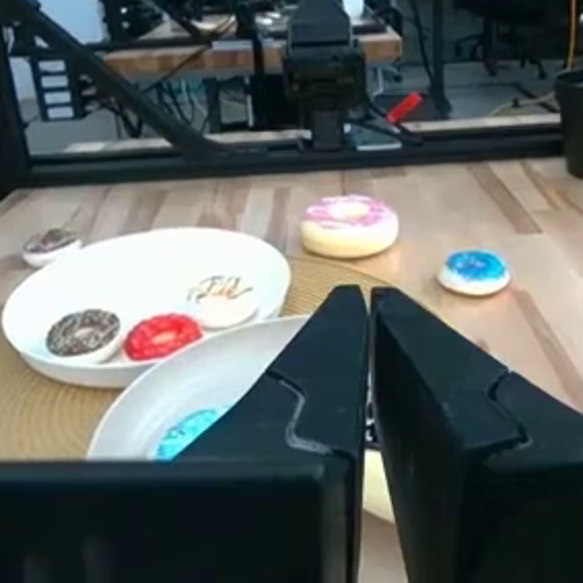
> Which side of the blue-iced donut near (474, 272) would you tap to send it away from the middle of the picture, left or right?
left
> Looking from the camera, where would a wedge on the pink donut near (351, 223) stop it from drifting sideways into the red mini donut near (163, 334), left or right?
left
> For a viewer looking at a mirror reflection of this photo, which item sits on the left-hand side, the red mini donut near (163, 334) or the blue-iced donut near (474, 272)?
the blue-iced donut
